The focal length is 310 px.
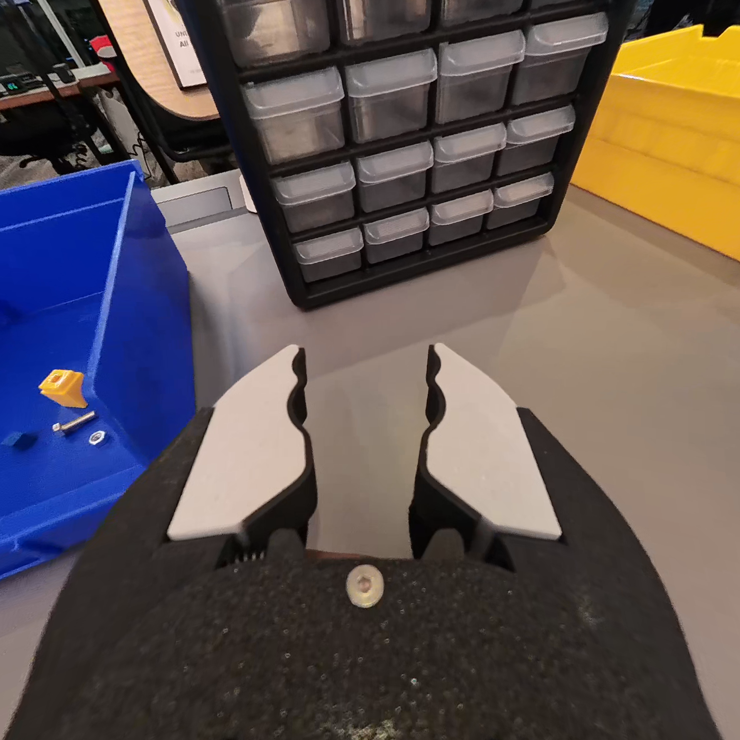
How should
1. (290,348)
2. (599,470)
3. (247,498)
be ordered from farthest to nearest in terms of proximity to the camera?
1. (599,470)
2. (290,348)
3. (247,498)

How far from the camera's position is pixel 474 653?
0.138 feet

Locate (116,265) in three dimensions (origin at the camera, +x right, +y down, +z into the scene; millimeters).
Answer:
(-136, -56, 166)

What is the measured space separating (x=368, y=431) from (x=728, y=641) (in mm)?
182

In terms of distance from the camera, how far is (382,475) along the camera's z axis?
18.5cm

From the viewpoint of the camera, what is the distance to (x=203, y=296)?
1.031ft

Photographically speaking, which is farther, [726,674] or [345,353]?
[345,353]

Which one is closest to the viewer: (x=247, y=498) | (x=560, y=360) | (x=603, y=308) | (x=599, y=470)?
(x=247, y=498)

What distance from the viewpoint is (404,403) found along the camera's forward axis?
21.4cm

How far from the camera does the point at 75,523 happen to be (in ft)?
0.466

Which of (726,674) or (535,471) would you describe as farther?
(726,674)

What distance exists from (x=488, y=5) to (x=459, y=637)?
29.0 centimetres

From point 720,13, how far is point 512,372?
12.657 feet

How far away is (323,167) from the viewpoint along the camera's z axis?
21.0 centimetres

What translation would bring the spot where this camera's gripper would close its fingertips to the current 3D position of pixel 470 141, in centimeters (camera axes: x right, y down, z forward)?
(7.4, -15.6, 8.1)

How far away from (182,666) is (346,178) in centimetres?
24.2

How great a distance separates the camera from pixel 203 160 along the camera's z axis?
1.879 m

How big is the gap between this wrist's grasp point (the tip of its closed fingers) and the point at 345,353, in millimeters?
106

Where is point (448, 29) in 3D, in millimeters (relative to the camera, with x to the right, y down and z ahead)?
(46, -198, 181)

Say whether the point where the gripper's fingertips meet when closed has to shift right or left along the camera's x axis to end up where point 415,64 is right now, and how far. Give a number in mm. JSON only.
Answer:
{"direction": "right", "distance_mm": 28}

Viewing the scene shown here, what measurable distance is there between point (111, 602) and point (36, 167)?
4617 mm

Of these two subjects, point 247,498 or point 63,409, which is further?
point 63,409

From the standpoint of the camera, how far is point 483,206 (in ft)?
0.865

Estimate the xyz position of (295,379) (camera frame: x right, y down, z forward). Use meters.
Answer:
(-0.024, 0.003, 0.102)

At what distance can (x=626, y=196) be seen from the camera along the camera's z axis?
0.325 meters

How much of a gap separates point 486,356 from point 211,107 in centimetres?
35.6

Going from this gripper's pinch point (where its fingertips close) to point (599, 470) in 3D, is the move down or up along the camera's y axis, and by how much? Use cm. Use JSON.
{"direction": "down", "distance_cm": 6.6}
